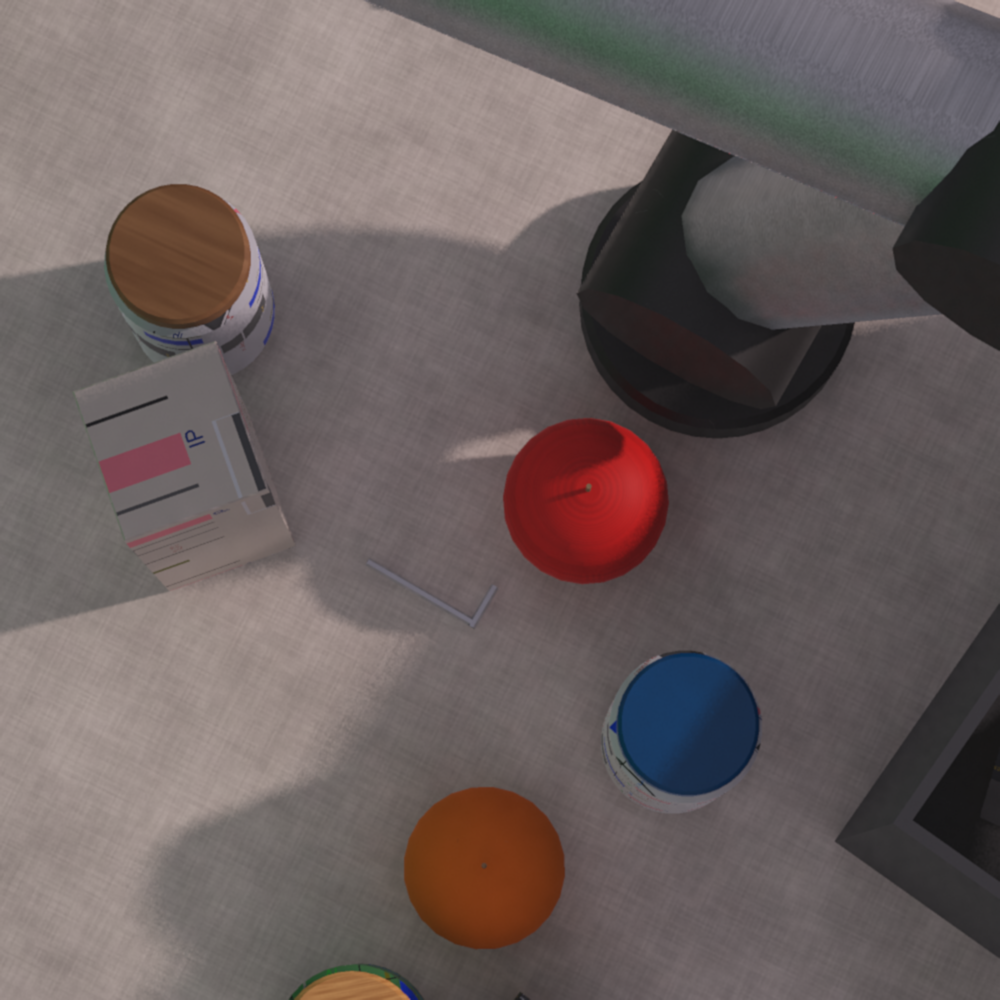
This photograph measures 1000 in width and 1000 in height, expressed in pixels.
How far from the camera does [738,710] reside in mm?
1370

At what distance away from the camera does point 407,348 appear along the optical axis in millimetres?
1531

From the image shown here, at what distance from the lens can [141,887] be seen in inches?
58.67

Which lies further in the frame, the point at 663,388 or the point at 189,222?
the point at 663,388

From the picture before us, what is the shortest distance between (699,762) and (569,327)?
273mm

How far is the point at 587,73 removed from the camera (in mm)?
1103

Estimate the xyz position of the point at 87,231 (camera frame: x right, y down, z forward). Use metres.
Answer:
(-0.212, -0.138, 1.540)

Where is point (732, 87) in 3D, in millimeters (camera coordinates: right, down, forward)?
(83, -148, 1069)

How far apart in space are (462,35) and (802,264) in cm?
18.9

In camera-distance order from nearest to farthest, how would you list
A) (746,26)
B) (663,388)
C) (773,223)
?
1. (746,26)
2. (773,223)
3. (663,388)

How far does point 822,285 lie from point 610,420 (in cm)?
31.2

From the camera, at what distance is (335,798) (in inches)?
58.94

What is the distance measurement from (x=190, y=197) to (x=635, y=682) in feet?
1.011

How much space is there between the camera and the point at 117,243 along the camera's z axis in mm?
1400

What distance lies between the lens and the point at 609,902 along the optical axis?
1490 millimetres

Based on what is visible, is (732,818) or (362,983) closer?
(362,983)

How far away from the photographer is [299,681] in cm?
150.6
